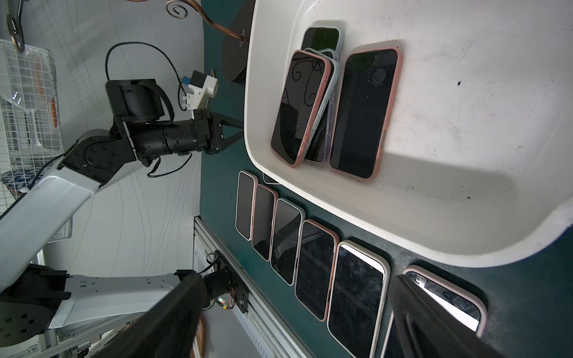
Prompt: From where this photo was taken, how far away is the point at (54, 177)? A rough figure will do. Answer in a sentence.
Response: The point at (54, 177) is at a depth of 0.28 m.

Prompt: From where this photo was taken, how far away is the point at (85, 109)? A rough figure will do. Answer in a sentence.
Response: The point at (85, 109) is at a depth of 0.54 m.

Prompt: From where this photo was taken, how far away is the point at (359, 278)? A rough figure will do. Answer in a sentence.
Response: The point at (359, 278) is at a depth of 0.28 m.

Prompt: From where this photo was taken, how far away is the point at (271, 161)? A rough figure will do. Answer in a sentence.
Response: The point at (271, 161) is at a depth of 0.33 m.

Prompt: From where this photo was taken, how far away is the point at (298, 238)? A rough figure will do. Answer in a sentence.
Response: The point at (298, 238) is at a depth of 0.36 m.

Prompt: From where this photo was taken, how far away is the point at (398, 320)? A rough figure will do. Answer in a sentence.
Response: The point at (398, 320) is at a depth of 0.08 m.

